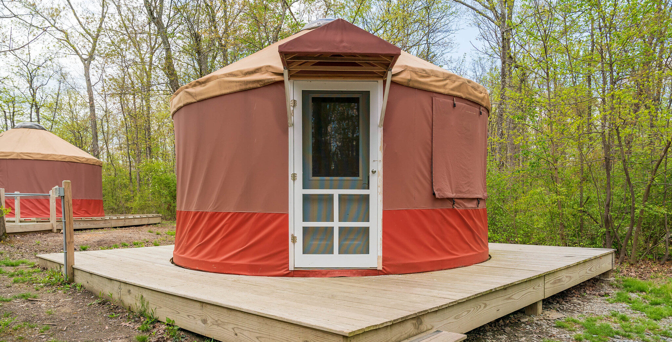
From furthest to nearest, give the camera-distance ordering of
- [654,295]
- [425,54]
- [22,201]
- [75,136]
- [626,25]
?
1. [75,136]
2. [425,54]
3. [22,201]
4. [626,25]
5. [654,295]

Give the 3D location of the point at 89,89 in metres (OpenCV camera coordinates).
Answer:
(-8.88, -2.93, 14.86)

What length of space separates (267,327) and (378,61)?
1.92m

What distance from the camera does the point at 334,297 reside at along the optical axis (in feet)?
8.09

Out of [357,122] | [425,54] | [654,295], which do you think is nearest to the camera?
[357,122]

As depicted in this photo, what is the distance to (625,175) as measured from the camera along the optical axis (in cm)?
565

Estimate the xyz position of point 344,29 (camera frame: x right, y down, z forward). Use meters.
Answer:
(0.06, -0.96, 2.79)

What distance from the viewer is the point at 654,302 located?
365 cm

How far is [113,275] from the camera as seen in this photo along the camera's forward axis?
327 centimetres

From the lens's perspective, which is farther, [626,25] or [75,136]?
[75,136]

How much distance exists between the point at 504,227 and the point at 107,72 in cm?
1416

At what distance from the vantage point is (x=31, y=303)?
11.3 ft

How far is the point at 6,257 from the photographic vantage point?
5.39m

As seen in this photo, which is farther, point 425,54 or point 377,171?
point 425,54

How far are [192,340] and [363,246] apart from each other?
1403 mm

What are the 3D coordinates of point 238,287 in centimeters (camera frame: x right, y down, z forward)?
(-66, 79, 281)

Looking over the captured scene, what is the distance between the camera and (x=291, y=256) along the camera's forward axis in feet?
10.6

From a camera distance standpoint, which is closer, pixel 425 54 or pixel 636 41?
pixel 636 41

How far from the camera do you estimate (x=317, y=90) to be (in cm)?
330

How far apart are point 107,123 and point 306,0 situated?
10.9m

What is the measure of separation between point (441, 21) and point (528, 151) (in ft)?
21.3

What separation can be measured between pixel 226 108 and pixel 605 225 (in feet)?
17.4

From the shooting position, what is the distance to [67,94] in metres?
17.2
